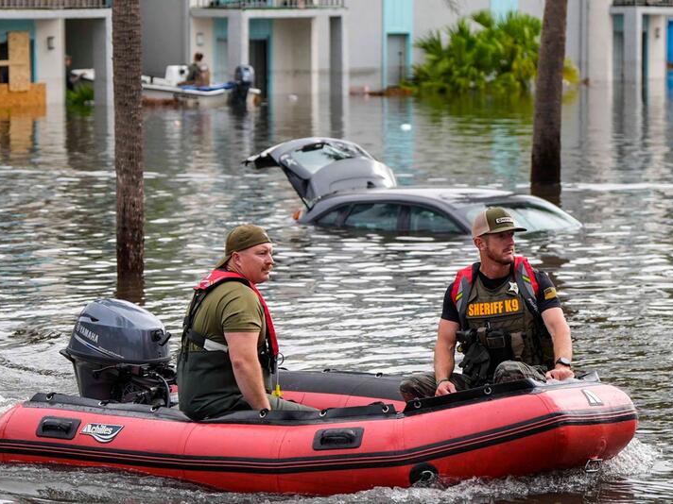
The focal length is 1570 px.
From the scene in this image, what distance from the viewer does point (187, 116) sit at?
45624mm

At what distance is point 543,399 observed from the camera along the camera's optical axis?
8673 mm

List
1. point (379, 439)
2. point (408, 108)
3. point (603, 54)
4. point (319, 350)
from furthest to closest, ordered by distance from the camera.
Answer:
point (603, 54) > point (408, 108) > point (319, 350) > point (379, 439)

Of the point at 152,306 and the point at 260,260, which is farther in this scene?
the point at 152,306

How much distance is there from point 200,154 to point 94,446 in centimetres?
2333

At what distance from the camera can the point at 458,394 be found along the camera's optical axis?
8.90 m

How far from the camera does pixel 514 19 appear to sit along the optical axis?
206 ft

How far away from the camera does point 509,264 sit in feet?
30.1

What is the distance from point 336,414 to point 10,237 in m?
11.7

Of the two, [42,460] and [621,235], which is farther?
[621,235]

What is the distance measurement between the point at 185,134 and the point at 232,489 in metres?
29.6

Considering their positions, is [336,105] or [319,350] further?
[336,105]

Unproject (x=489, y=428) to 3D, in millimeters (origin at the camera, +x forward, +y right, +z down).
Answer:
(8679, 843, 973)

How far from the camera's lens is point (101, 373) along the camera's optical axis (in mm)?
10152

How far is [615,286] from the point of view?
15945 millimetres

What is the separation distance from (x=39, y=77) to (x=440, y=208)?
3300 cm

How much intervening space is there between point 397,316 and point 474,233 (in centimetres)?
524

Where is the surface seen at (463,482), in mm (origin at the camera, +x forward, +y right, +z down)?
(8779, 710, 1291)

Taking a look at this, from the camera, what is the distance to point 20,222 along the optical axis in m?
21.4

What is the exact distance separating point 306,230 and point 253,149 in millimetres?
13682

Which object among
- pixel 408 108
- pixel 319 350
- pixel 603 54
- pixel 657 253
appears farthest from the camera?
pixel 603 54

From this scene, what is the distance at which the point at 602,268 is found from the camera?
17.1 metres

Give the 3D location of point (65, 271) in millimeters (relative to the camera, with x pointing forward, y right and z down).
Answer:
(17196, -2969, 212)
